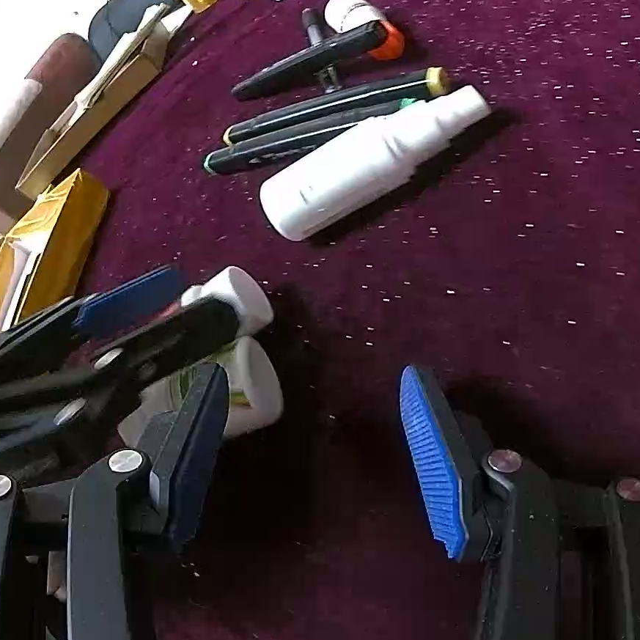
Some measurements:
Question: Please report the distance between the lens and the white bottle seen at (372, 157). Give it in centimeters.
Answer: 16.9

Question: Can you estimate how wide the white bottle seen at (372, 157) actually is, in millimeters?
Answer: 29

